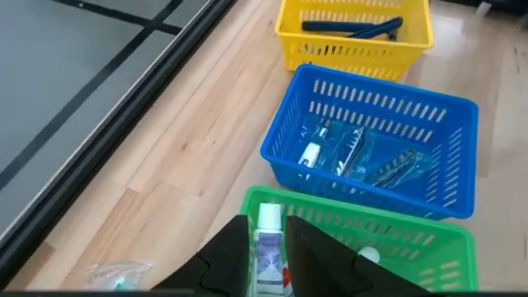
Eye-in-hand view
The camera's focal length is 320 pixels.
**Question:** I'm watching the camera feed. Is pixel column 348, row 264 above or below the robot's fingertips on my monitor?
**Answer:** Below

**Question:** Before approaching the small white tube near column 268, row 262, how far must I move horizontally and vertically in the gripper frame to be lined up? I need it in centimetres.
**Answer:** 1 right; 7 down

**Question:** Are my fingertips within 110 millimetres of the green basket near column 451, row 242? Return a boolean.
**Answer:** False

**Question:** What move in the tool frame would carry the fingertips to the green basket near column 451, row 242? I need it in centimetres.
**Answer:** 13 right; 6 down; 9 forward

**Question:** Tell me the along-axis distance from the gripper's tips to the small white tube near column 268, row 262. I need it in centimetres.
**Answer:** 9

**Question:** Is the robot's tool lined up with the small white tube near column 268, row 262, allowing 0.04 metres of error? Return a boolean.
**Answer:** False

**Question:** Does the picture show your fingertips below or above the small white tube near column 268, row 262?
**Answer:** Above

